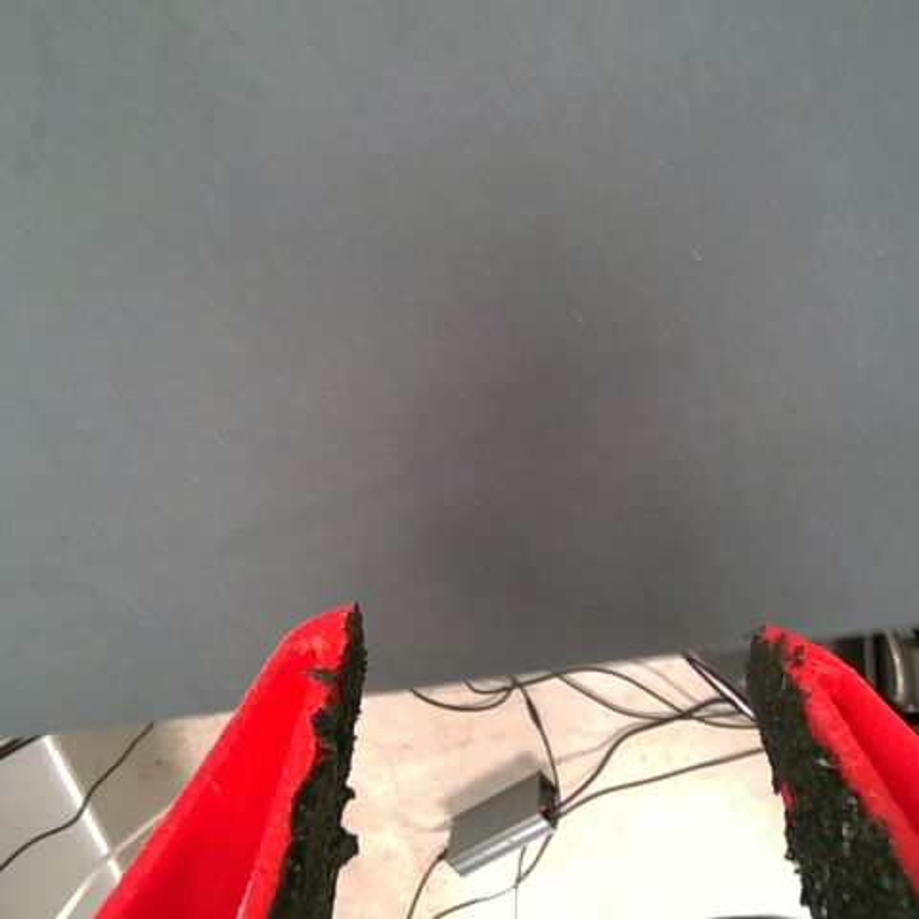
### Point to the small grey box, then give the depth in centimetres.
(500,826), 140 cm

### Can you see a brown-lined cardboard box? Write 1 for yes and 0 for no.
0

